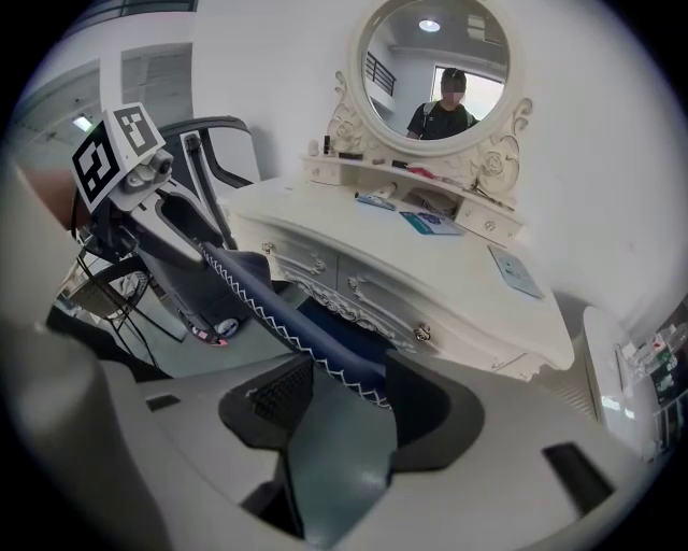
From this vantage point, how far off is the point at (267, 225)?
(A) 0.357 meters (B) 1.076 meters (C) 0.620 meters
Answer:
A
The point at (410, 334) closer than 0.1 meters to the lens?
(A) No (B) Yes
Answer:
A
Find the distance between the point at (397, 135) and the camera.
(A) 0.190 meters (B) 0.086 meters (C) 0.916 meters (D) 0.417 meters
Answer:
D
